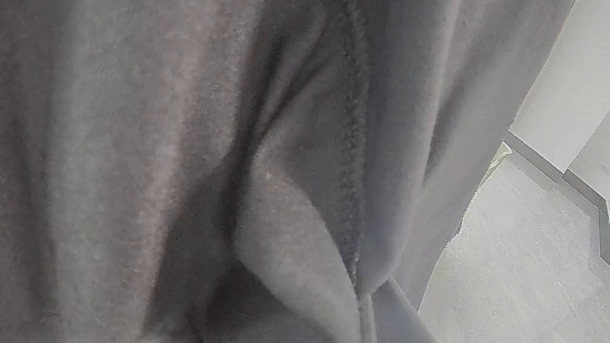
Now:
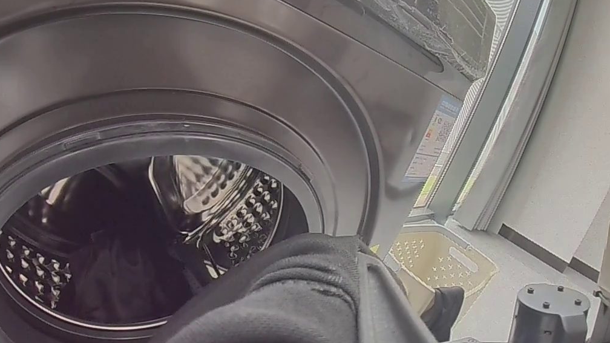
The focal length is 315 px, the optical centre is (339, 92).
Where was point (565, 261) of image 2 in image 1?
[560, 172]
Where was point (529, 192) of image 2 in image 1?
[533, 96]
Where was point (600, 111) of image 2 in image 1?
out of view
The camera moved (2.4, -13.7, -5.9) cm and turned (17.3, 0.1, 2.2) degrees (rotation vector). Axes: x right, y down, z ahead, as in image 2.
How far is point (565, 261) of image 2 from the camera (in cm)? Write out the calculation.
Match in image 1: (560, 172)
Lens distortion: too large to triangulate
Depth ≈ 176.5 cm
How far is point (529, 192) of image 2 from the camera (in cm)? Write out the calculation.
Match in image 1: (533, 96)
Lens distortion: too large to triangulate
Depth ≈ 197.8 cm
